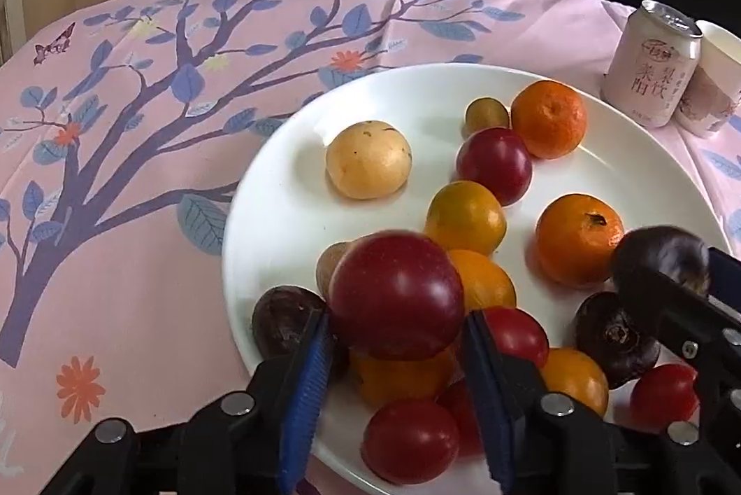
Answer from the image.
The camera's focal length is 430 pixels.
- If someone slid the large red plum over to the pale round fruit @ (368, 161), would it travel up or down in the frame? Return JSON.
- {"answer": "up"}
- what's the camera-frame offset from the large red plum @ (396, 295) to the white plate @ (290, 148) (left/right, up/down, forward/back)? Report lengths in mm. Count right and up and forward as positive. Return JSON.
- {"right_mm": -54, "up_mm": 56, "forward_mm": 104}
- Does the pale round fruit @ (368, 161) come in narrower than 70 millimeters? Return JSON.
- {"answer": true}
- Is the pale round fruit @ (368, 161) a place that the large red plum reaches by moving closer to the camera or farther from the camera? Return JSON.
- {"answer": "farther"}
